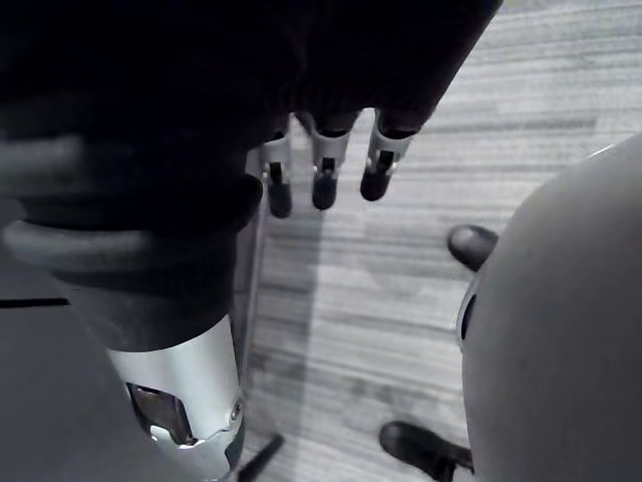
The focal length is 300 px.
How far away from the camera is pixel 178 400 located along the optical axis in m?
0.077

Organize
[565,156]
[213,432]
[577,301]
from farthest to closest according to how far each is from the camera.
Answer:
1. [565,156]
2. [577,301]
3. [213,432]

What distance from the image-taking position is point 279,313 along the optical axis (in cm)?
67.2

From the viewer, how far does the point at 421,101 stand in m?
0.086

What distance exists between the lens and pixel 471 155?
543 mm

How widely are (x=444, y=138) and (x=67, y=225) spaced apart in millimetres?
620

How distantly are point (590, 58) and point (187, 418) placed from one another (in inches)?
28.48

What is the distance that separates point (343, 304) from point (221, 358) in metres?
0.547

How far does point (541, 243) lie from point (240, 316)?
36.1cm

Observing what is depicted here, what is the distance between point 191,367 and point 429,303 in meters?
0.537

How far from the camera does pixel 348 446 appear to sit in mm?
585

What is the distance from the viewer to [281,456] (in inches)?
25.16

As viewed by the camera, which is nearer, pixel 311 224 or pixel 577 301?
pixel 577 301

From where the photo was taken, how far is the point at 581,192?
140mm

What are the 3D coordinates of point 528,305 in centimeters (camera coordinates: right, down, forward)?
(10.1, 2.6, 14.2)

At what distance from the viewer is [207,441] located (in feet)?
0.289

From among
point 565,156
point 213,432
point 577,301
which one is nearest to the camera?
point 213,432

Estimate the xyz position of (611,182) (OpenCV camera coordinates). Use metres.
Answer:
(0.127, -0.029, 0.127)

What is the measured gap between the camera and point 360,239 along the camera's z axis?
612 mm

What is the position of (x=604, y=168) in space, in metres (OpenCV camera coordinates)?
(0.134, -0.038, 0.138)

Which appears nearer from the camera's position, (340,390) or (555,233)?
(555,233)

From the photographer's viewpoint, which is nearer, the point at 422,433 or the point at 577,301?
the point at 577,301

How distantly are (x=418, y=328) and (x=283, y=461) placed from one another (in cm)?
40.1
